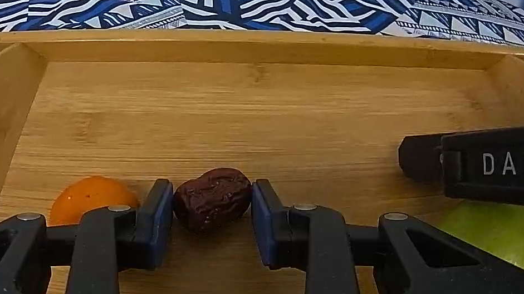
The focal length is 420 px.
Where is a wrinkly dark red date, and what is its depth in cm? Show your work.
Location: (211, 199)
Edge pixels: (201, 175), (226, 225)
Size in pixels = √((226 − 201)² + (225 − 175)²) = 56 px
Real size ≈ 2.2 cm
Depth = focal length × real size / size in pixels = 420 × 2.2 / 56 = 16.5 cm
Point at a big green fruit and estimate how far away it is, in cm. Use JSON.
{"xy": [512, 239], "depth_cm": 10.5}
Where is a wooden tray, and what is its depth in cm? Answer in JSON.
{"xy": [273, 100], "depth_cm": 22.0}
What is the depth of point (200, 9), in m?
0.326
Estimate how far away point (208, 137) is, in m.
0.200
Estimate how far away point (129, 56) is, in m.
0.237
